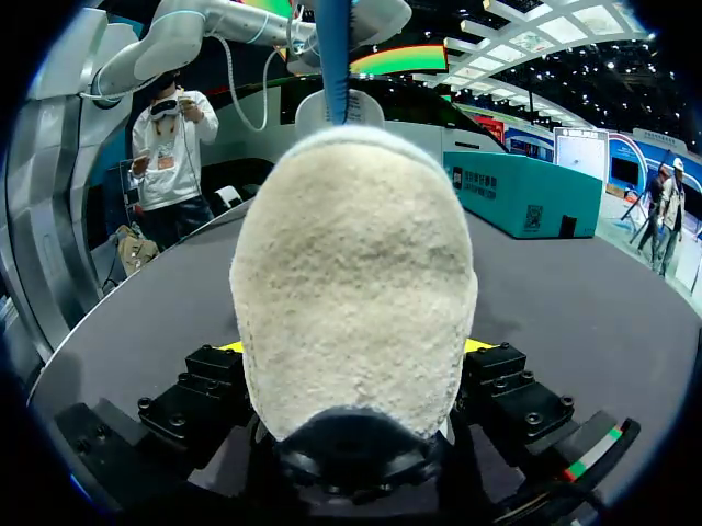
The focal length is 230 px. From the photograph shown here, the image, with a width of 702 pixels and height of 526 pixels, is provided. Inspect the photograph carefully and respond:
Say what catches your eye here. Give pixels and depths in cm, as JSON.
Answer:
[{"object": "insole", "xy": [353, 279], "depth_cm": 5.3}]

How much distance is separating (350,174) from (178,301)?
24.2cm

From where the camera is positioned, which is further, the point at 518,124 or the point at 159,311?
the point at 518,124

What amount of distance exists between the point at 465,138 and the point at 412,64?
4124 mm

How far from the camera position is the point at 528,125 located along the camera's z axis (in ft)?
16.280

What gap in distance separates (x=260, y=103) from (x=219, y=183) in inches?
41.22

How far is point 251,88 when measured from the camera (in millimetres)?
2094

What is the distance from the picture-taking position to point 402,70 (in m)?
4.545

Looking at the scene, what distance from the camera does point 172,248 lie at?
1.131 feet

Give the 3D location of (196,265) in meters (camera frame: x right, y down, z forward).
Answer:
(-0.222, 0.019, 0.269)

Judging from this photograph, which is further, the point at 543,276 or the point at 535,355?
the point at 543,276

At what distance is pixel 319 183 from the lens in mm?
52

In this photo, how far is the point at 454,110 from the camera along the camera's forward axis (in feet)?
7.289

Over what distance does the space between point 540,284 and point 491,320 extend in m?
0.104

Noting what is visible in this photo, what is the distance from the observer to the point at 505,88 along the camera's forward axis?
15.625 ft

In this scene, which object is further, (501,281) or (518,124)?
(518,124)

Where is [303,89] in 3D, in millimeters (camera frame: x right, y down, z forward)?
(-609, -1878, 2151)

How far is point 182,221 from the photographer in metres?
1.001
